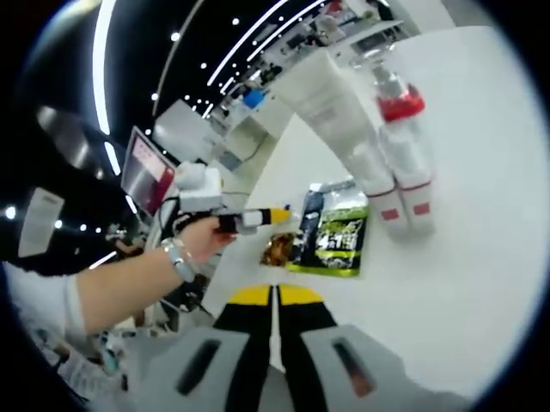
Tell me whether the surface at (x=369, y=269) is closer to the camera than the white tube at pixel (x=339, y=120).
no
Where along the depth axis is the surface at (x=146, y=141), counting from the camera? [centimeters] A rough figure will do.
Around 42 cm.
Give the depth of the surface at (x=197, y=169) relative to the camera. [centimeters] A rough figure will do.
Maybe 23 cm.
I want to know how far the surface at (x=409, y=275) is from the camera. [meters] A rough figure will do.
Estimated at 0.13 m.
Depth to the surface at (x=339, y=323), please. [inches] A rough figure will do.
I'd say 6 in.
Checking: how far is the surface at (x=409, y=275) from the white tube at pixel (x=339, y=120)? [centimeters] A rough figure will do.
Approximately 16 cm.
